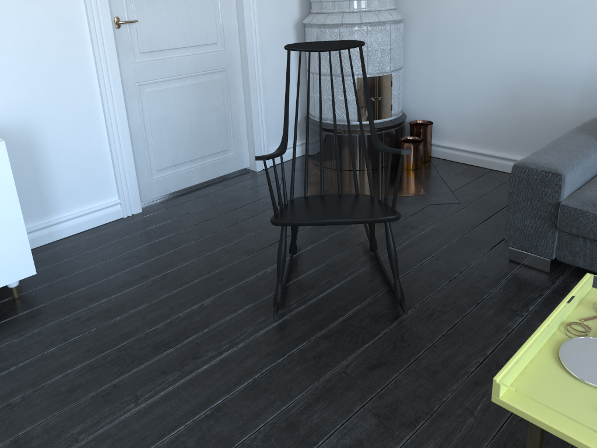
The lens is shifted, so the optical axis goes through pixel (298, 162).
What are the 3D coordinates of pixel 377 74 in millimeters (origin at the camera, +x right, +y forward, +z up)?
(540, 3510, 600)

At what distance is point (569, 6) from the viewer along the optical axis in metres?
2.97

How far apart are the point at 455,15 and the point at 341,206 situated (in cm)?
198

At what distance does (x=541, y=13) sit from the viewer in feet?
10.1

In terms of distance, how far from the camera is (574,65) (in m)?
3.04

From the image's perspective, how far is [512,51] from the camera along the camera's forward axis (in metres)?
3.28

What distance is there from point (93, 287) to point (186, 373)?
2.64ft

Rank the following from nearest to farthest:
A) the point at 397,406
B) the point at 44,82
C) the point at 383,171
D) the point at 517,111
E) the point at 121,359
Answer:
the point at 397,406 < the point at 121,359 < the point at 44,82 < the point at 517,111 < the point at 383,171

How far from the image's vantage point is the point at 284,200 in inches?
89.8

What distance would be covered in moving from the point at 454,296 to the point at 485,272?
260 mm

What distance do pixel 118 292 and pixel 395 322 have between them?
48.5 inches

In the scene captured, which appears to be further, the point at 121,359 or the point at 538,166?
the point at 538,166

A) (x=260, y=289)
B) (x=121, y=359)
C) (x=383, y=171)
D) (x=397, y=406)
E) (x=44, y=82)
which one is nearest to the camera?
(x=397, y=406)

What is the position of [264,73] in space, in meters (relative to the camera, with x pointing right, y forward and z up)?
(-0.24, 3.68, 0.64)

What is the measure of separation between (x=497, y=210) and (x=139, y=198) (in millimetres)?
2120

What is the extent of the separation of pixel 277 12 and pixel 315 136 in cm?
92

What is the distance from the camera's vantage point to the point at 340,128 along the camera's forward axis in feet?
11.8

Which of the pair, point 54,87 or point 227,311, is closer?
point 227,311

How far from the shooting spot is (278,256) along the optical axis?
6.76 ft

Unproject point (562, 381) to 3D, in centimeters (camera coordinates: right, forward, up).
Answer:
(495, 960, -408)

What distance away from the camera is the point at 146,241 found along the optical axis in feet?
9.12

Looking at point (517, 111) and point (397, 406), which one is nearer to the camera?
point (397, 406)

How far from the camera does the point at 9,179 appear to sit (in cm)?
211
